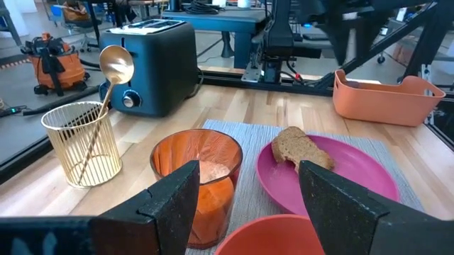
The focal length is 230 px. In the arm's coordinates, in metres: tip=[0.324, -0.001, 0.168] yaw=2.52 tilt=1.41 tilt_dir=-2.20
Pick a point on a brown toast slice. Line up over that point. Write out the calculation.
Brown toast slice: pixel (298, 149)
Going straight down, the gripper lands: below the picture
Offset right in the picture ≈ 0.107 m
Offset up in the picture ≈ 0.227 m
Picture right, in the arm's axes = (cos(yaw), sin(yaw)) = (cos(2.52), sin(2.52)) = (-0.813, 0.582)
Picture up, in the arm's axes = (-sin(yaw), cos(yaw)) = (-0.582, -0.813)
Move = offset right × picture right + offset up × picture up = 0.107 × (-0.813, 0.582) + 0.227 × (-0.582, -0.813) = (-0.219, -0.122) m
Goal = tip + move = (0.324, -0.001) + (-0.219, -0.122) = (0.105, -0.123) m
Length of the move = √((-0.219)² + (-0.122)²) = 0.251 m
Already lined up (within 0.02 m)? 0.251 ≥ 0.02, so no
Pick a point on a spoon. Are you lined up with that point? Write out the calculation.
Spoon: pixel (114, 67)
Going straight down, the gripper lands: below the picture
Offset right in the picture ≈ -0.168 m
Offset up in the picture ≈ 0.228 m
Picture right, in the arm's axes = (cos(yaw), sin(yaw)) = (cos(2.52), sin(2.52)) = (-0.813, 0.582)
Picture up, in the arm's axes = (-sin(yaw), cos(yaw)) = (-0.582, -0.813)
Move = offset right × picture right + offset up × picture up = -0.168 × (-0.813, 0.582) + 0.228 × (-0.582, -0.813) = (0.004, -0.283) m
Goal = tip + move = (0.324, -0.001) + (0.004, -0.283) = (0.328, -0.284) m
Length of the move = √(0.004² + (-0.283)²) = 0.283 m
Lined up (within 0.02 m)? 0.283 ≥ 0.02, so no
